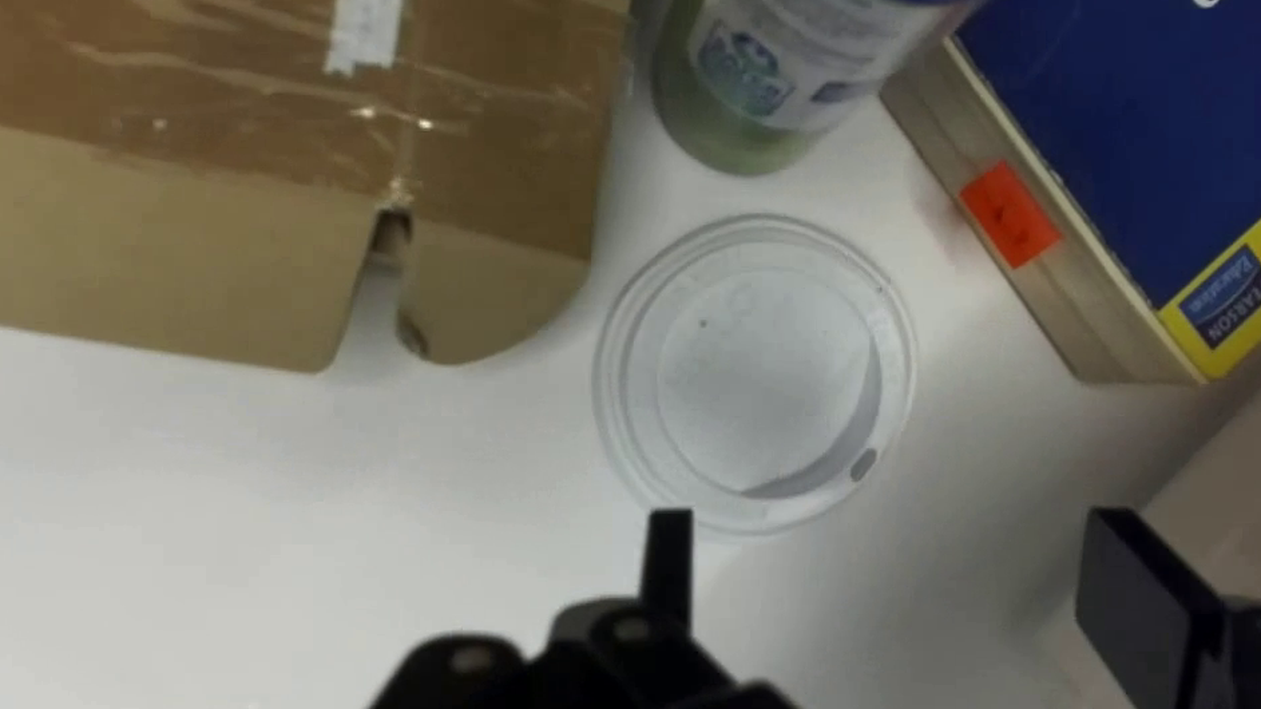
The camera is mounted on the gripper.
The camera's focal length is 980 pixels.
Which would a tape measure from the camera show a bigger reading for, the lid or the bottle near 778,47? The lid
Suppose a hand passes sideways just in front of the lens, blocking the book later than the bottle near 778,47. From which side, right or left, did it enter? Left
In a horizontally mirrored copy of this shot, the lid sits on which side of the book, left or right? Right
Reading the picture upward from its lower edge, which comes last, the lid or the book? The book
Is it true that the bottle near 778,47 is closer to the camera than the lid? Yes
